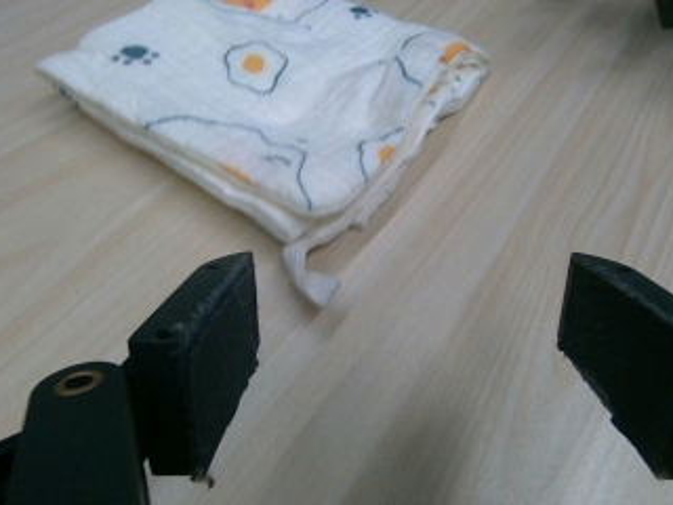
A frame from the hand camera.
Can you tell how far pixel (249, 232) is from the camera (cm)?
17.1 cm
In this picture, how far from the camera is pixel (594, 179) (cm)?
18.9 cm
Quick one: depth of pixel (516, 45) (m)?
0.252 m
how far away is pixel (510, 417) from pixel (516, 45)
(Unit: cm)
21.2 cm
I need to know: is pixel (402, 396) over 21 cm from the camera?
No
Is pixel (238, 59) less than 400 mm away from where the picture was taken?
Yes
